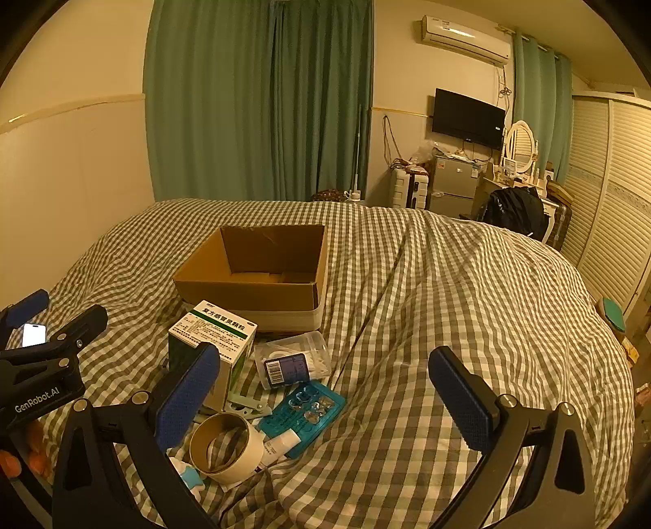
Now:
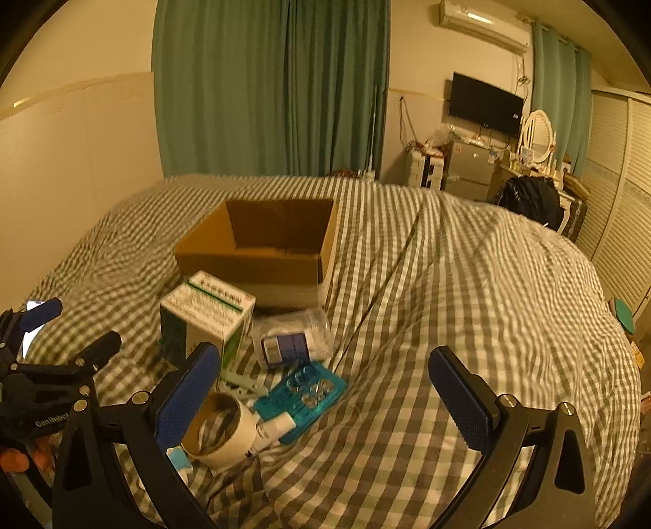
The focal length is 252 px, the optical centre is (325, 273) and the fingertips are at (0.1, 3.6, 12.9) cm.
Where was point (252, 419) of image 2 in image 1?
[259, 436]
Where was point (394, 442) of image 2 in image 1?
[394, 447]
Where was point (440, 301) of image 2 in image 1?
[429, 319]
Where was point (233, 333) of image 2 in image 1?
[239, 357]
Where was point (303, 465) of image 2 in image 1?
[312, 475]
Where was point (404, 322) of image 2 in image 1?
[395, 341]
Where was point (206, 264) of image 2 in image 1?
[206, 292]
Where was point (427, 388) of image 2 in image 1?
[420, 398]
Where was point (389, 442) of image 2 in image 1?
[389, 447]
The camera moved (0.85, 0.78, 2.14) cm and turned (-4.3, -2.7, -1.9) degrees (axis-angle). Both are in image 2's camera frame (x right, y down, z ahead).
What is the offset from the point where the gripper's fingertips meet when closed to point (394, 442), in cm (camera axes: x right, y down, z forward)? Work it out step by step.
Match in image 1: (394, 447)
Lens distortion: too large to triangulate
Depth ≈ 13.7 cm
Right of the camera ≈ 4.7 cm
Down from the camera ≈ 11.4 cm
Offset = (right, down, depth) - fingertips = (4.7, 11.4, 13.7) - (0.1, 3.6, 12.9) = (4.6, 7.8, 0.8) cm
If I closed now, would that point be between the fingertips? no
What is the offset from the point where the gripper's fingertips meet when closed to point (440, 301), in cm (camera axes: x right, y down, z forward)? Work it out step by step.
Match in image 1: (429, 319)
Lens distortion: small
Corrected for the turn = (429, 319) rotated by (4.3, 2.7, 1.9) degrees = (441, 304)
Parallax in y = 304 - 301 = 3 px, too small to triangulate
Depth ≈ 25.8 cm
Right of the camera ≈ 12.9 cm
Down from the camera ≈ 3.2 cm
Offset = (right, down, depth) - fingertips = (12.9, 3.2, 25.8) - (0.1, 3.6, 12.9) = (12.8, -0.4, 12.9) cm
If I closed now, would that point be between the fingertips? no
